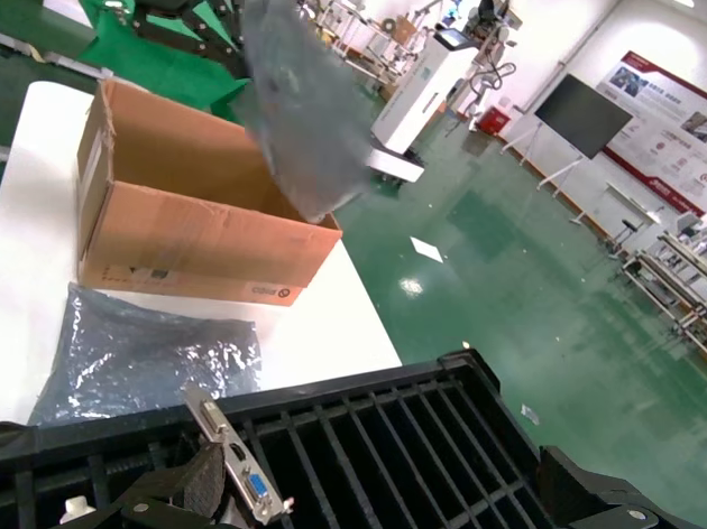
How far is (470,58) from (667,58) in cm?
503.4

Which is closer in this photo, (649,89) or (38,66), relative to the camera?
(38,66)

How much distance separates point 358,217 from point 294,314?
2260mm

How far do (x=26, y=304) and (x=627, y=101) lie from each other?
7.93 metres

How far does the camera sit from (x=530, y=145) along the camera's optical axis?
24.478ft

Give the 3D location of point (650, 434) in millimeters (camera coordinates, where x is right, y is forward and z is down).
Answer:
(2054, 2996, 1177)

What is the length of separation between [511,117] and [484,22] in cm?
484.8

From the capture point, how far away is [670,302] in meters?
5.85

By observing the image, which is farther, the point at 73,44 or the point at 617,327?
the point at 617,327

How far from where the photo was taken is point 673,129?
6092 mm

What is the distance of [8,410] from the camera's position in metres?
0.40

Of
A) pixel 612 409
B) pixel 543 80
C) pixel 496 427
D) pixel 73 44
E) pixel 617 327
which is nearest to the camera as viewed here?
pixel 496 427

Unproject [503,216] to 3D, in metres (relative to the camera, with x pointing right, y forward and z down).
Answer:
(1.697, 4.976, -0.541)

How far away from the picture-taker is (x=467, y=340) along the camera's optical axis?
8.386 feet

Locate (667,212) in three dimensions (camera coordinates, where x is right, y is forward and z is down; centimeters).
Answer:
(440.3, 610.1, -73.3)

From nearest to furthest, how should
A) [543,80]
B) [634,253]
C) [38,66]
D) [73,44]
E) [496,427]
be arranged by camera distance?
[496,427] → [38,66] → [73,44] → [634,253] → [543,80]

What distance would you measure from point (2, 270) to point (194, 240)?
0.21 meters

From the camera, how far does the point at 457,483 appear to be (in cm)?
47.1

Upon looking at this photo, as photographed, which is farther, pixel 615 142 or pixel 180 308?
pixel 615 142

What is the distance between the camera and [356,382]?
461 mm

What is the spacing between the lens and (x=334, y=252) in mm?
935

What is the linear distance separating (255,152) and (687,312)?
6.81 meters

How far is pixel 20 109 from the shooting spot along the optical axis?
1.83 meters
